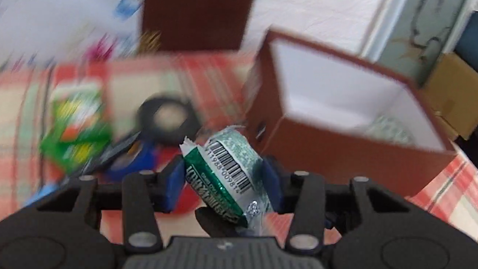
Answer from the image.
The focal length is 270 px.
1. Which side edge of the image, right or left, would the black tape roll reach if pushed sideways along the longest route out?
right
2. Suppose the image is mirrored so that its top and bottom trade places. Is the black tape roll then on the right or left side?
left
